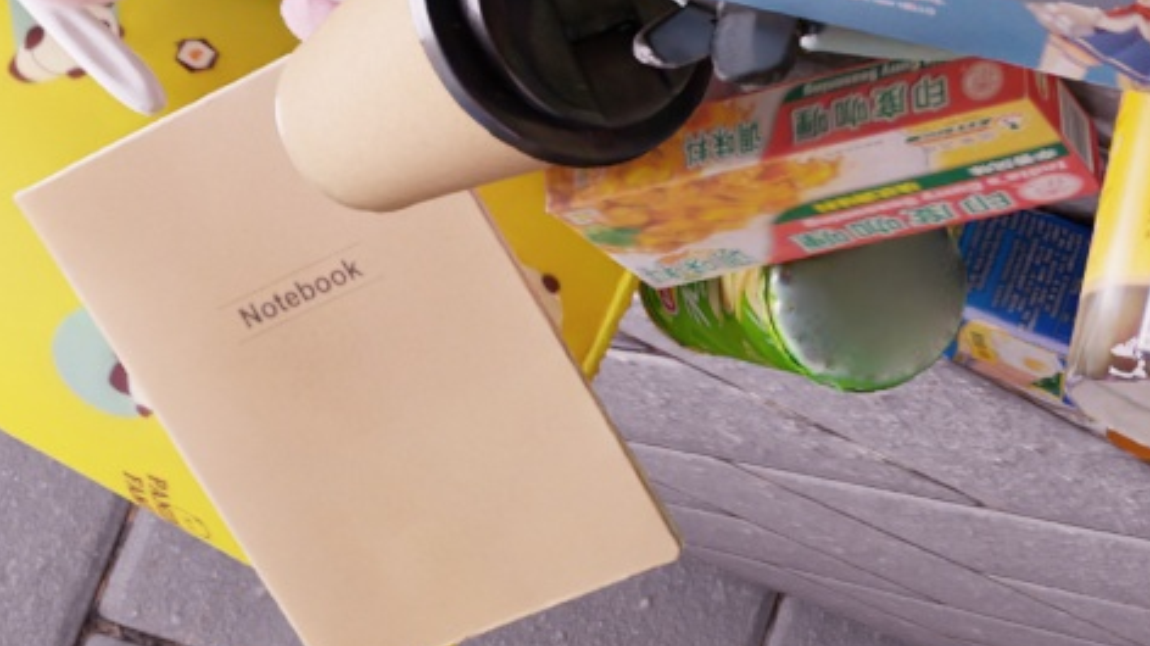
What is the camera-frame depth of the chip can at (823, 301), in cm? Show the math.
Opposite edges: (656, 327), (966, 267)
True span across the line of sight ≈ 11.8 cm
Apparent span = √((966 − 656)² + (327 − 267)²) = 316 px
Focal length ≈ 2240 px
Depth = focal length × true span ÷ apparent span = 2240 × 11.8 ÷ 316 = 83.6 cm
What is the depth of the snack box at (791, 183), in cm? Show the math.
Opposite edges: (556, 218), (1082, 106)
True span across the line of sight ≈ 16.6 cm
Apparent span = √((1082 − 556)² + (218 − 106)²) = 538 px
Depth = focal length × true span ÷ apparent span = 2240 × 16.6 ÷ 538 = 69.1 cm
